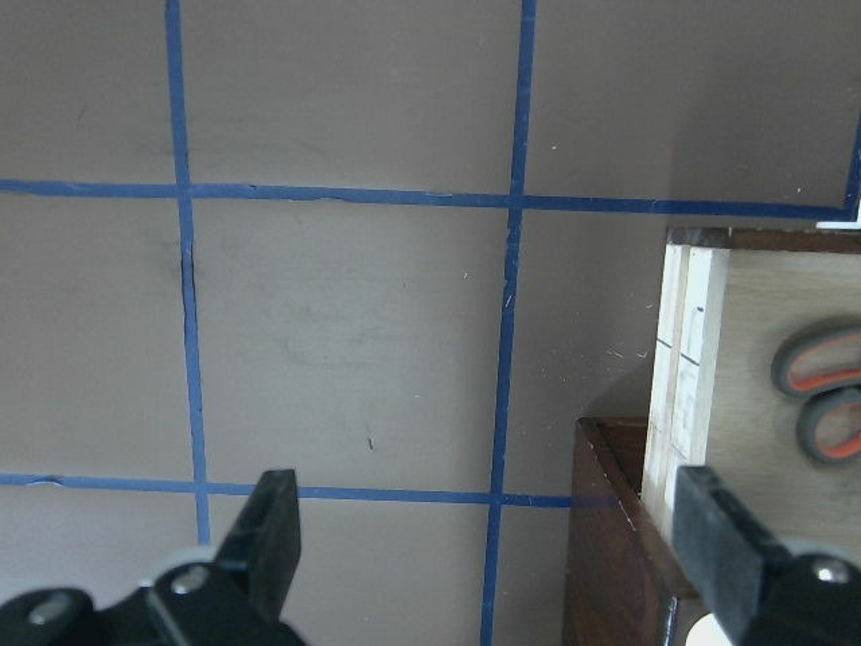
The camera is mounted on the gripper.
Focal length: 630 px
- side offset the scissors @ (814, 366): right: 18.9cm
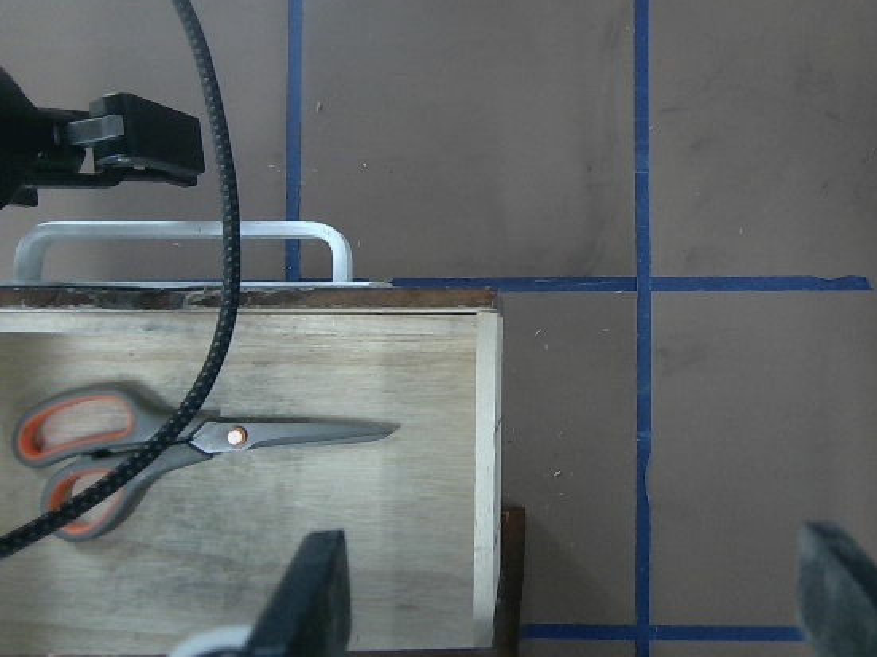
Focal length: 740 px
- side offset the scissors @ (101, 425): left: 23.2cm
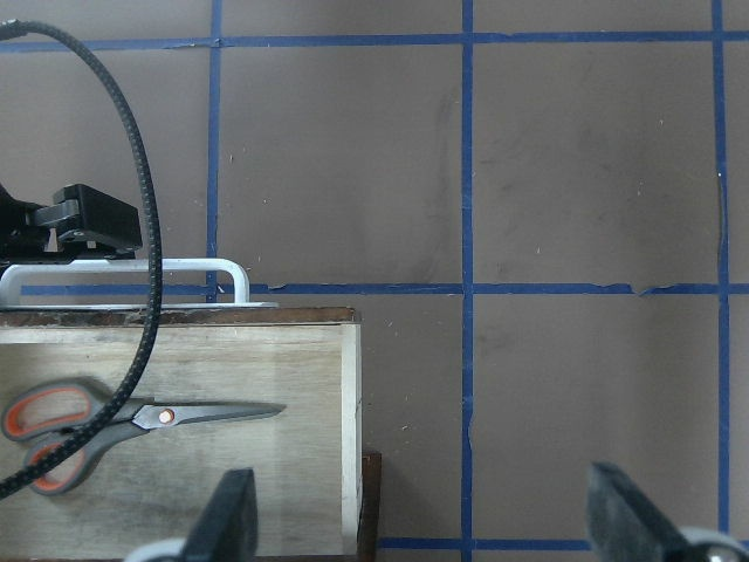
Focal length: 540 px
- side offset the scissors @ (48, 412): left: 24.8cm
